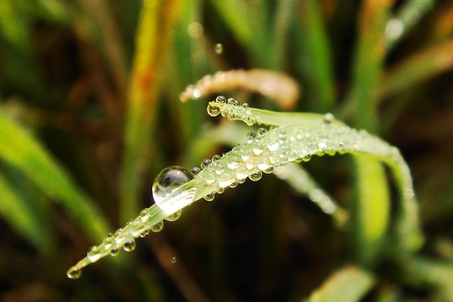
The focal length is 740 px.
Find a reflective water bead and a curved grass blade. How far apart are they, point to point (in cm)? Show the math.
Reflective water bead: at (169, 182), depth ≈ 5.8 cm
Curved grass blade: at (267, 161), depth ≈ 5.7 cm
Difference in the image plane ≈ 0.8 cm
Depth difference = 5.8 − 5.7 = 0.1 cm
Straight-line distance = √(difference in the image plane² + depth difference²) = √(0.8² + 0.1²) = 0.8 cm
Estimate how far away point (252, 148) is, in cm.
5.7
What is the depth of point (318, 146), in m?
0.061
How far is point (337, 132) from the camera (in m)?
0.064
